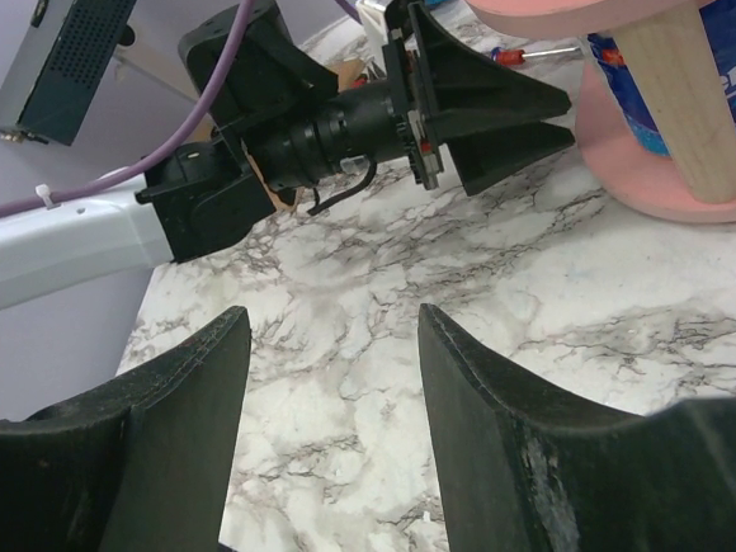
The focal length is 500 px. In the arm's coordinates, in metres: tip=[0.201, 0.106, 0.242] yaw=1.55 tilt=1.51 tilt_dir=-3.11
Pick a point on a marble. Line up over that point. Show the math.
Marble: at (623, 305)
Where the gripper would land: (604, 451)
Offset right in the picture ≈ 0.037 m
Offset up in the picture ≈ 0.083 m
Picture right, in the arm's axes = (cos(yaw), sin(yaw)) = (cos(1.55), sin(1.55)) = (0.021, 1.000)
Picture up, in the arm's axes = (-sin(yaw), cos(yaw)) = (-1.000, 0.021)
Move = offset right × picture right + offset up × picture up = 0.037 × (0.021, 1.000) + 0.083 × (-1.000, 0.021) = (-0.082, 0.039) m
Goal = tip + move = (0.201, 0.106) + (-0.082, 0.039) = (0.119, 0.145) m
Length of the move = √((-0.082)² + 0.039²) = 0.091 m
Already lined up (within 0.02 m)? 0.091 ≥ 0.02, so no
